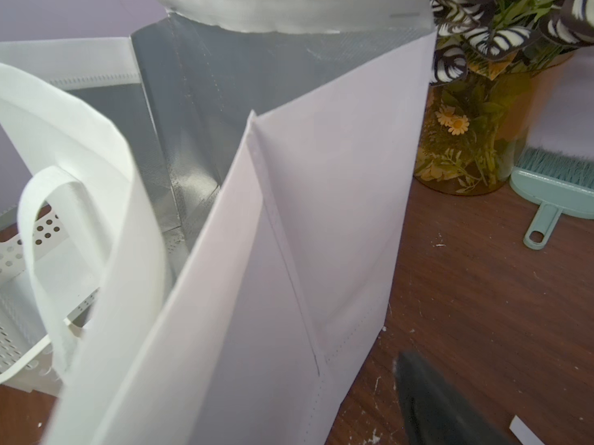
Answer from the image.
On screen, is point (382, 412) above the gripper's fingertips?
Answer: no
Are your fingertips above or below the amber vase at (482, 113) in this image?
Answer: below
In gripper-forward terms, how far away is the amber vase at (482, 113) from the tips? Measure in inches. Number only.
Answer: 11.0
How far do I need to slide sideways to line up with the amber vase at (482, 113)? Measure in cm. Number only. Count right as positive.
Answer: 22.6
